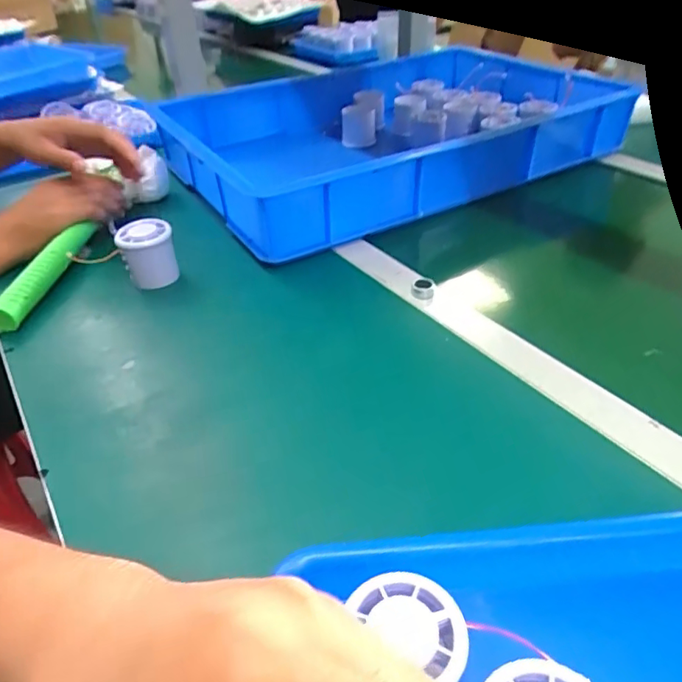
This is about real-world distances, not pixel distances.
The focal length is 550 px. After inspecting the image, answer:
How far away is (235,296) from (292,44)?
33.25 inches

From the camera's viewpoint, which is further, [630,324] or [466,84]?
[630,324]

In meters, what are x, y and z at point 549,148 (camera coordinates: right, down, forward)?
(0.264, -0.244, 0.694)

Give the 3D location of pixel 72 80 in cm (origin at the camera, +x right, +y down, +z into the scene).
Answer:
(-51.3, -49.8, 104.7)

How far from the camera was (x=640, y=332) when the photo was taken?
1.391 metres

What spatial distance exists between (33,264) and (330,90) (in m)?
0.490

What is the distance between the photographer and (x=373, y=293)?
0.526m

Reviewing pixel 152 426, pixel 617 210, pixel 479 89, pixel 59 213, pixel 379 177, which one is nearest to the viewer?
pixel 152 426

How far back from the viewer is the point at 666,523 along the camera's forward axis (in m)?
0.310

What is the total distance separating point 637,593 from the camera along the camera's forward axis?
12.12 inches

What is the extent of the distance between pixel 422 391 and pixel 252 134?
1.908 feet

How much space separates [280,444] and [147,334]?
0.200 meters

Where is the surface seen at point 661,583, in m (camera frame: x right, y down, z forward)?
(0.181, 0.137, 0.310)

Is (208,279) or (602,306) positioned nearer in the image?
(208,279)

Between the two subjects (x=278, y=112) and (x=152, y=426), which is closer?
(x=152, y=426)

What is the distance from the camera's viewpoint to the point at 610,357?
1436 millimetres

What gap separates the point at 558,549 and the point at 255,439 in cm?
22.8

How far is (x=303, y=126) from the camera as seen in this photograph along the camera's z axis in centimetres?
85.3

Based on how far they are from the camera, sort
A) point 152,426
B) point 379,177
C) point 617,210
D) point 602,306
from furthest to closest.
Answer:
point 602,306 → point 617,210 → point 379,177 → point 152,426

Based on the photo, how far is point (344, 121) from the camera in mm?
833

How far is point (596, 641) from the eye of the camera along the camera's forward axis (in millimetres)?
303

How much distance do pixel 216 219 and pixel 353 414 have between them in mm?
395

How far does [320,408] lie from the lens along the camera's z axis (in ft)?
1.449
